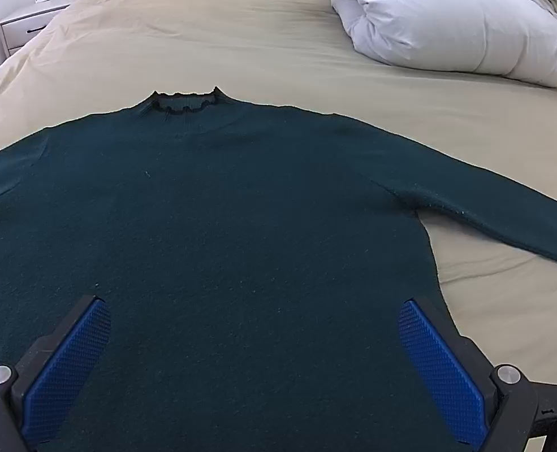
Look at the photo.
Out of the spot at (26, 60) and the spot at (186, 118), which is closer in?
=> spot at (186, 118)
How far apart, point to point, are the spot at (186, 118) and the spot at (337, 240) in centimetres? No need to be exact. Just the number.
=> 26
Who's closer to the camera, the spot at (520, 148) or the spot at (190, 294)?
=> spot at (190, 294)
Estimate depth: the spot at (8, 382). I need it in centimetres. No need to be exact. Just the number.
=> 6
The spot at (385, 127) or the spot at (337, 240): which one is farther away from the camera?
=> spot at (385, 127)
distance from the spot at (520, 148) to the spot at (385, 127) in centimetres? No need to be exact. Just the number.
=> 26
